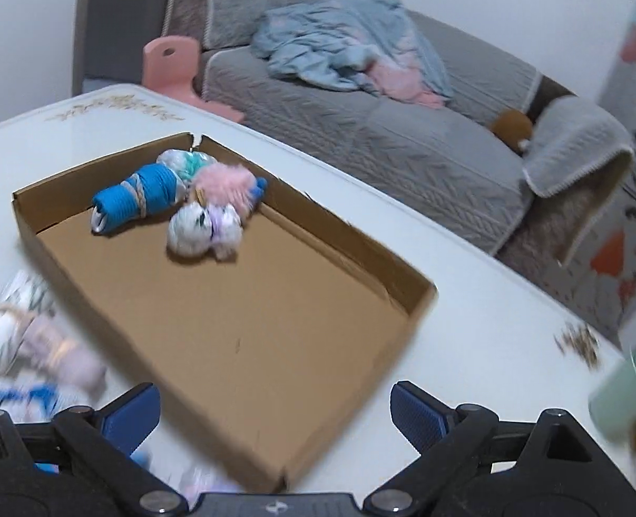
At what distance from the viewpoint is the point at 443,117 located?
51.76 inches

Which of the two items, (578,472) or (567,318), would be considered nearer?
(578,472)

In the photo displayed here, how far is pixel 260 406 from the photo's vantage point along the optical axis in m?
0.254

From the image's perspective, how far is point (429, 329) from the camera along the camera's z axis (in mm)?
373

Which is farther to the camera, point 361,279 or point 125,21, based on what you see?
point 125,21

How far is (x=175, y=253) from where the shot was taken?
339 millimetres

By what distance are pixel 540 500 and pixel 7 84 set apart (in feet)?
5.301

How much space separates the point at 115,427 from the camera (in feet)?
0.275

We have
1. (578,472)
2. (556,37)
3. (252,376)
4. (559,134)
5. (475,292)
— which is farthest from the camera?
(556,37)

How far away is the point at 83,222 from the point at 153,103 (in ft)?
1.147

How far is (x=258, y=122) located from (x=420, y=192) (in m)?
0.571

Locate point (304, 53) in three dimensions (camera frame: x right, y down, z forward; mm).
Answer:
(-27, -686, 1188)

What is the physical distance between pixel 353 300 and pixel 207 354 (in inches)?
5.76

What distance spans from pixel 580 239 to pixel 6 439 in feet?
4.474

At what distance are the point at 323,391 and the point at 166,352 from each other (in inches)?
4.69

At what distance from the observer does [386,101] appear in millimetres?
1261

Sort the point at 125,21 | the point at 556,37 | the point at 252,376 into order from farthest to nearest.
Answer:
the point at 125,21
the point at 556,37
the point at 252,376

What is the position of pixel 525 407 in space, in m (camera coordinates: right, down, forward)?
(0.211, 0.140, 0.332)

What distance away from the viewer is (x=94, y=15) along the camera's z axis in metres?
1.652

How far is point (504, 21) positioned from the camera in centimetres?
132.7

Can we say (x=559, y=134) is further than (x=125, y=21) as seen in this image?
No

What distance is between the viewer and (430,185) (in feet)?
3.780

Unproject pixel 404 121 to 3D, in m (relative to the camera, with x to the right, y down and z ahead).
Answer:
(0.279, -0.432, 1.168)
